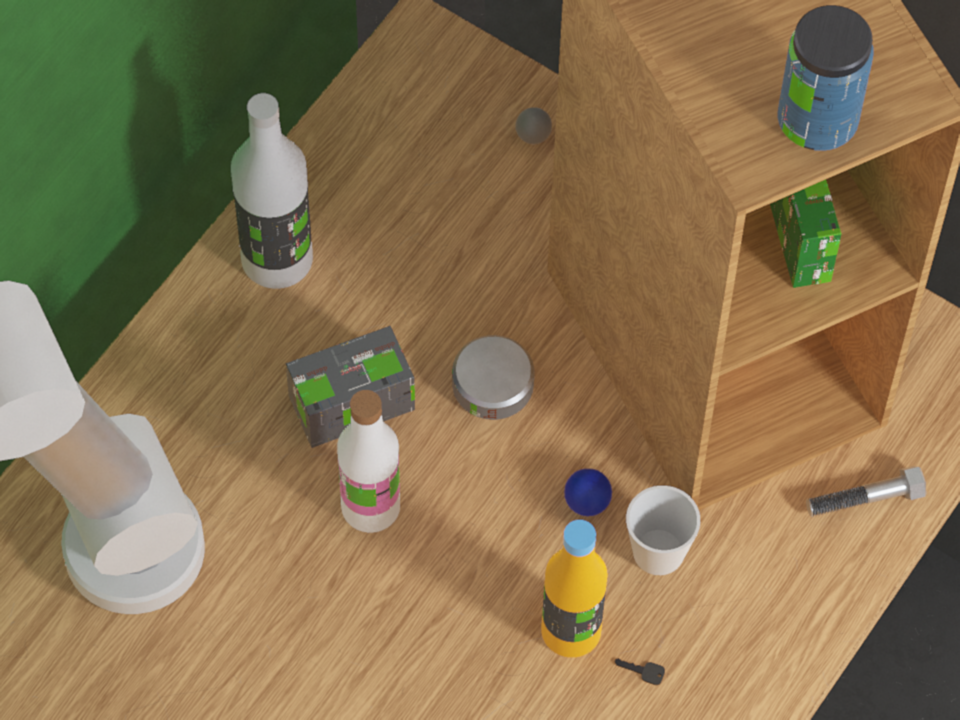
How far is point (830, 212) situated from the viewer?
9.779 feet

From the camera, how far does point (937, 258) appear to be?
3687 mm

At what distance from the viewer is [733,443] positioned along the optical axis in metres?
3.310

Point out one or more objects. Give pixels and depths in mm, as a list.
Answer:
- key [645, 671]: 3198 mm

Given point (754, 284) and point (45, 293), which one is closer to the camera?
point (754, 284)

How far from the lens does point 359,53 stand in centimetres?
353.5

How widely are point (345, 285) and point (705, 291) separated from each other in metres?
0.598

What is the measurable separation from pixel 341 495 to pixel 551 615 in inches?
10.15

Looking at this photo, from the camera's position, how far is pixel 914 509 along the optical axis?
129.40 inches

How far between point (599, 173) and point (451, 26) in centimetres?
53.2

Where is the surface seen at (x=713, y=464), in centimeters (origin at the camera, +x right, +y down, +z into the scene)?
(23.9, 10.7, 329.9)

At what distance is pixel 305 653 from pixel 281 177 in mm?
476

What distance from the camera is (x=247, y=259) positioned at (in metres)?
3.369

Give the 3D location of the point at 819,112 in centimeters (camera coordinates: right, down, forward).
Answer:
(28.5, -20.8, 270.5)

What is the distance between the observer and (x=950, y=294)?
3.732 metres

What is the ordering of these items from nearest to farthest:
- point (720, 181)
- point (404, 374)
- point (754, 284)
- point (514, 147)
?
point (720, 181), point (754, 284), point (404, 374), point (514, 147)

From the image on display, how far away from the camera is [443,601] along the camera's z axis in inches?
127.35

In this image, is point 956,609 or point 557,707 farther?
point 956,609
